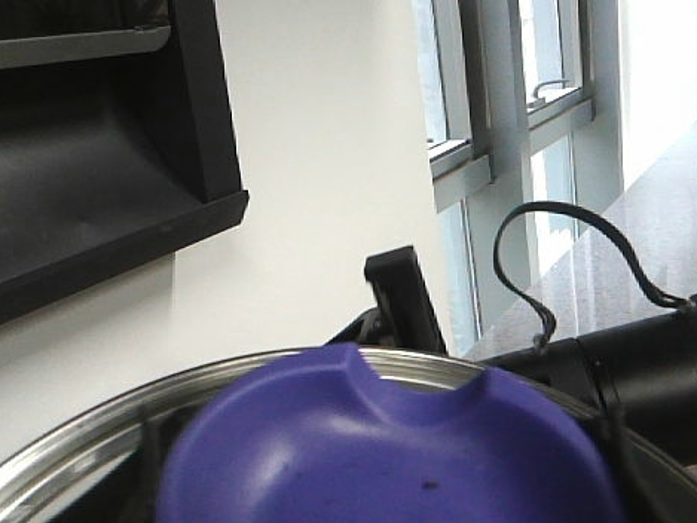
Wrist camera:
**Estimate how far from the lens the spot at (17,171) is. No need to be exact.**
40 centimetres

**How much distance lies between the blue knob at (396,516) and the spot at (17,171), point to point? No need to be exact.**
37 centimetres

**How far away from the viewer does the blue knob at (396,516) sit? No need to be exact.**
9 centimetres

**How much farther from the viewer is the spot at (241,199) than the spot at (309,413)? No need to be exact.**
39 centimetres

**Guess how far the spot at (498,453) is from the lens. No need to be exact.**
10 centimetres

**Depth reading at the spot at (537,443)? No need to be exact.**
9 centimetres

**Can you tell how far the spot at (91,141) is from the camera? No need to be exact.**
44 centimetres

